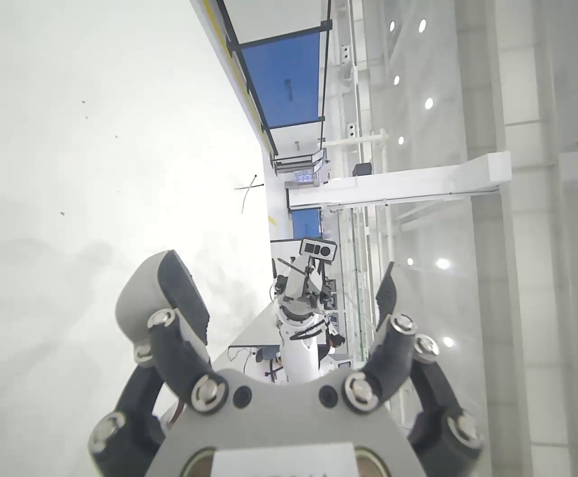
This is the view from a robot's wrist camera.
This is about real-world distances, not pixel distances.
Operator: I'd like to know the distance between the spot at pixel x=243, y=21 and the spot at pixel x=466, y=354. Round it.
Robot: It comes to 16 feet.
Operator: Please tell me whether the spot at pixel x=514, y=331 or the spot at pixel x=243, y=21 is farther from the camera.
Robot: The spot at pixel x=514, y=331, it's more distant.
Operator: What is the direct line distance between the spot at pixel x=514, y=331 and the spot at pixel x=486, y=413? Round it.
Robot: About 5 feet, straight-line.
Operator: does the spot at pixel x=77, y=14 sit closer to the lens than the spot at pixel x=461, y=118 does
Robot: Yep.
